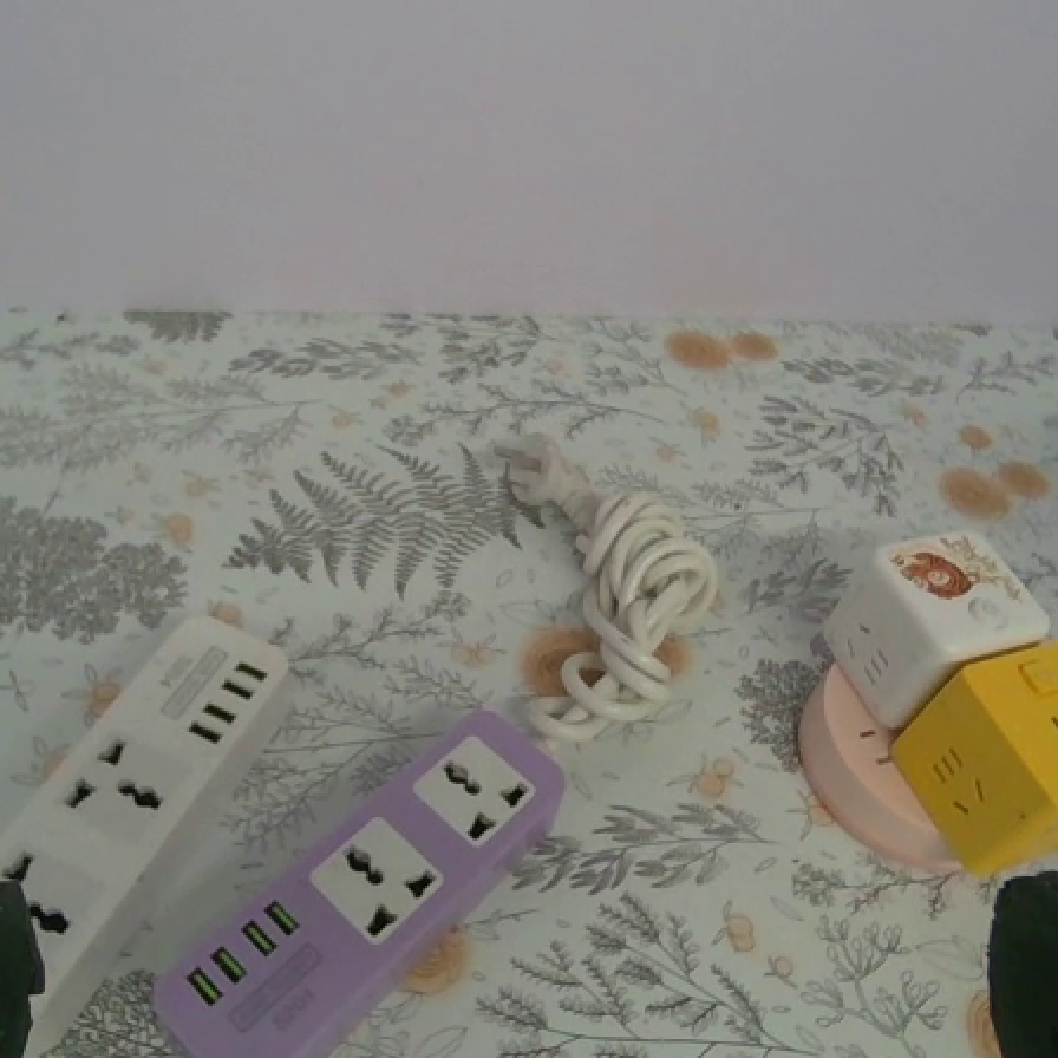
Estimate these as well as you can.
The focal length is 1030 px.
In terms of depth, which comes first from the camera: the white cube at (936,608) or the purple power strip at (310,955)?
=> The purple power strip, by the look of it.
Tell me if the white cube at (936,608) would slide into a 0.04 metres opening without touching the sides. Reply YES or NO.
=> NO
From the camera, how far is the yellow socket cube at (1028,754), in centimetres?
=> Estimated at 35.0 centimetres.
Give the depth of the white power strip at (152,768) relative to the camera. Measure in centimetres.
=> The depth is 36.3 centimetres.
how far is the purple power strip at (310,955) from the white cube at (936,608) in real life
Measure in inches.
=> Around 10.2 inches.
